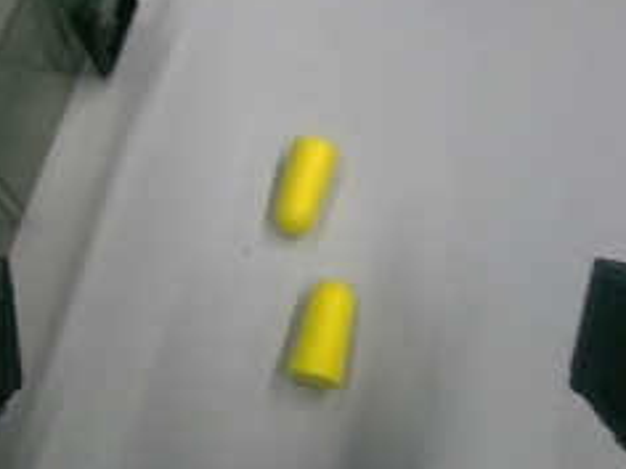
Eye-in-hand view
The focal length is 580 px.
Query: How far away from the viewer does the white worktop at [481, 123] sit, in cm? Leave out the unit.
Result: 17.3
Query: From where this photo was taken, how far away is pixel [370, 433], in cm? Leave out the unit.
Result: 13.6
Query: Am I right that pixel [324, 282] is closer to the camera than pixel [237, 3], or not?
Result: yes
